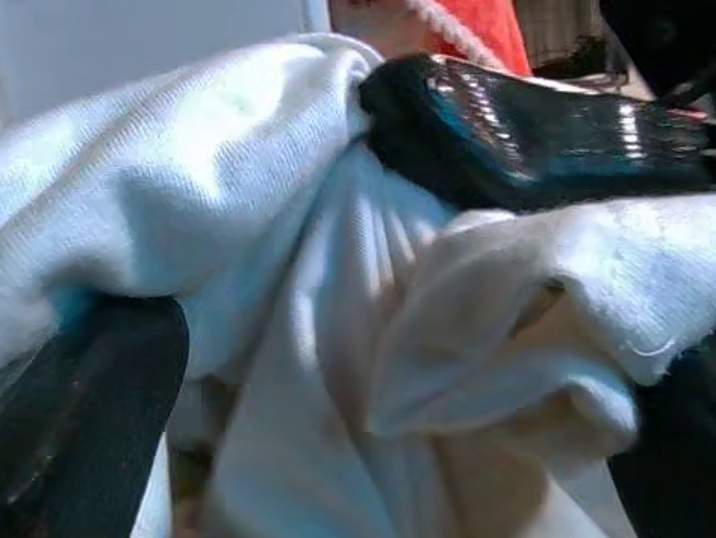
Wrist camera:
The spot at (379, 272) lies at roughly 10.1 cm from the camera.
The spot at (633, 517) appears at a camera distance of 7.7 cm.
The spot at (633, 517) and the spot at (335, 435) are 4.7 cm apart.
In this photo, of the spot at (106, 522) and the spot at (335, 435), the more distant one is the spot at (335, 435).
The camera sees the spot at (521, 352) at a depth of 7.2 cm.
